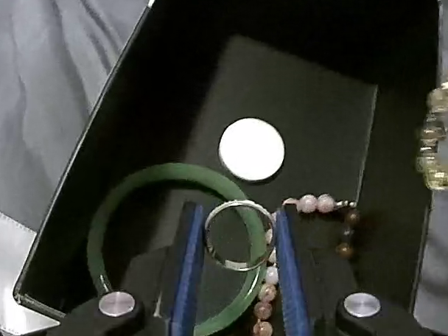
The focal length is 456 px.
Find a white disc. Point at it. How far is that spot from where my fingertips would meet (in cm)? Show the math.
Where the fingertips would meet: at (240, 230), depth ~ 13.1 cm
White disc: at (252, 151), depth ~ 20.9 cm
Ahead = object depth - fingertip depth = 20.9 - 13.1 = 7.8 cm
Right of the fingertips ~ 0.5 cm
Down from the fingertips ~ -1.7 cm
Total distance = sqrt(ahead**2 + right**2 + down**2) = sqrt(7.8**2 + 0.5**2 + (-1.7)**2) = 8.0 cm
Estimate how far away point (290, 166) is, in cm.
21.3
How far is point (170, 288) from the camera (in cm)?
8.5
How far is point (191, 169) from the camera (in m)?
0.195
